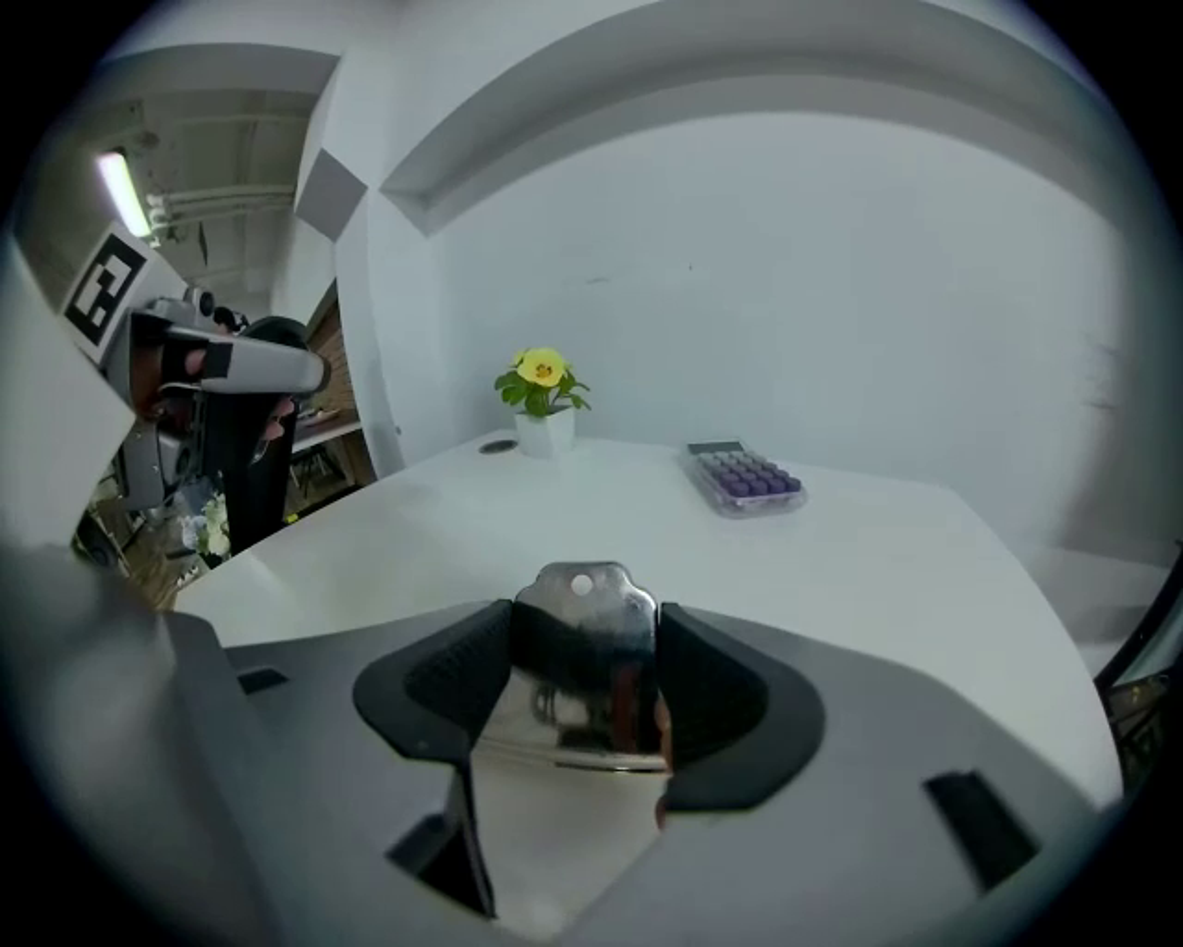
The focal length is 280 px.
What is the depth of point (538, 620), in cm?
10.3
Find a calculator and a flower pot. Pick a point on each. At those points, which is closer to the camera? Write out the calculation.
Calculator: pixel (742, 481), depth ≈ 24.7 cm
Flower pot: pixel (548, 435), depth ≈ 38.1 cm
Comparison: 24.7 < 38.1
Answer: calculator
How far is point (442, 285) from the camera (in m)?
0.647
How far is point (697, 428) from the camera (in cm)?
48.0
